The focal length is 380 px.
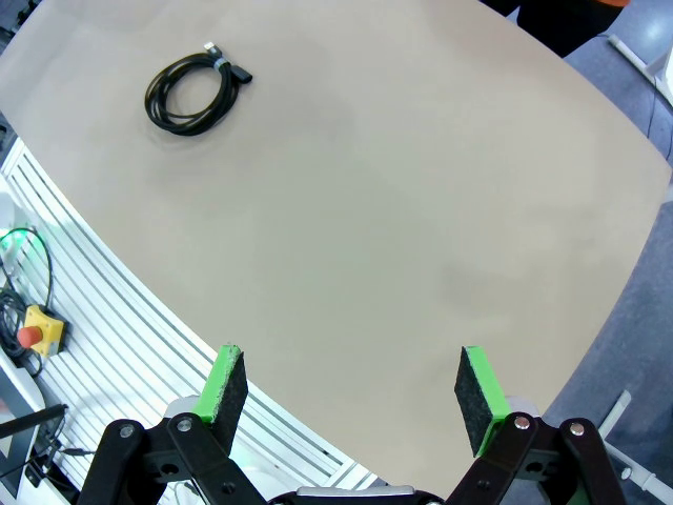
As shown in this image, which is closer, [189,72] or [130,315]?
[189,72]

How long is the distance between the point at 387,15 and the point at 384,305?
38.5 centimetres

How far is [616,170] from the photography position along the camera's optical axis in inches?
16.13

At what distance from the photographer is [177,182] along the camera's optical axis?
45.0cm

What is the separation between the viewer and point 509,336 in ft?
1.34

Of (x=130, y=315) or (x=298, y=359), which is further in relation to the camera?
(x=130, y=315)

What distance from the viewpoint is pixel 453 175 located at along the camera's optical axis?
16.75 inches

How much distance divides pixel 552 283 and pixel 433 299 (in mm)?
151

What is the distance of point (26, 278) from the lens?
62.3cm

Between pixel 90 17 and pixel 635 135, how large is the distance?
92.3cm

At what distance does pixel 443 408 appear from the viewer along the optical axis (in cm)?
41.1

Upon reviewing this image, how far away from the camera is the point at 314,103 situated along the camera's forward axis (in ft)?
1.45

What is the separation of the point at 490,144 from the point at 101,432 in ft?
2.69

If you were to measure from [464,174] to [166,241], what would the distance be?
37.1 cm

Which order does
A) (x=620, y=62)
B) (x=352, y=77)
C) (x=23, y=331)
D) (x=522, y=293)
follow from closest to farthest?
1. (x=522, y=293)
2. (x=352, y=77)
3. (x=23, y=331)
4. (x=620, y=62)

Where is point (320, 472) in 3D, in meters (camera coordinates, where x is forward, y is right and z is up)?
(0.558, -0.029, -0.347)

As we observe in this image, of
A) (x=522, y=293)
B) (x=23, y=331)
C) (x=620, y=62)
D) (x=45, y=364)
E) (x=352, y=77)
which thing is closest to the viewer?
(x=522, y=293)

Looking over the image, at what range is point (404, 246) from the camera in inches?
16.73

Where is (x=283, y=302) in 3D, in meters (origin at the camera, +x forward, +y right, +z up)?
(0.431, -0.062, -0.048)

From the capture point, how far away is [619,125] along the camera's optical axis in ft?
1.35

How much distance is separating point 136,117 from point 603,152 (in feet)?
2.12

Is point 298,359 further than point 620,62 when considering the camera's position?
No

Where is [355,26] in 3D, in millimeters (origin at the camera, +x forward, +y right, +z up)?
(446, 24, 312)
